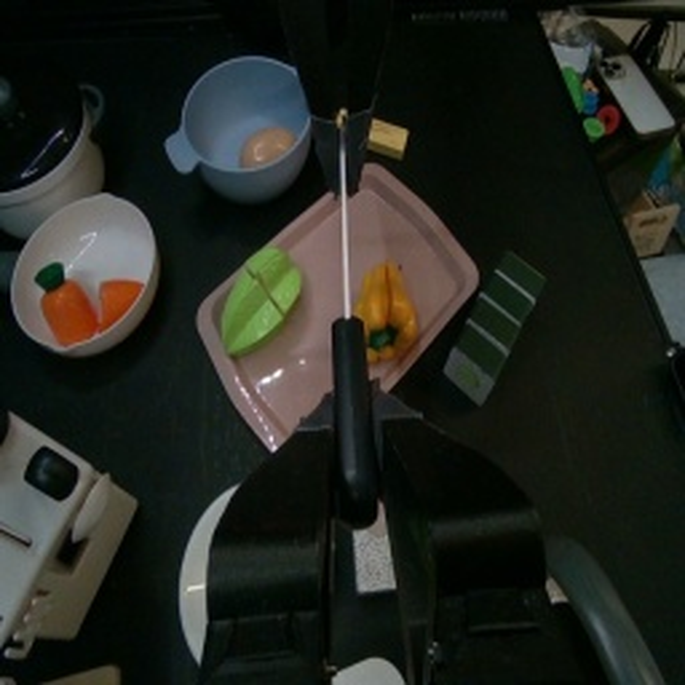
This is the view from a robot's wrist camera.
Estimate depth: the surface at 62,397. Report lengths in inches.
approx. 12.7 inches
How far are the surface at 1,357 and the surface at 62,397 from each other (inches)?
approx. 2.5 inches
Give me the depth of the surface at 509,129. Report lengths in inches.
approx. 17.0 inches
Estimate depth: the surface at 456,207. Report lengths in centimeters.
approx. 39.4 centimeters
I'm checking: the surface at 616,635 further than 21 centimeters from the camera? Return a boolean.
false
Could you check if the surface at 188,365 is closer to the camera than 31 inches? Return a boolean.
true
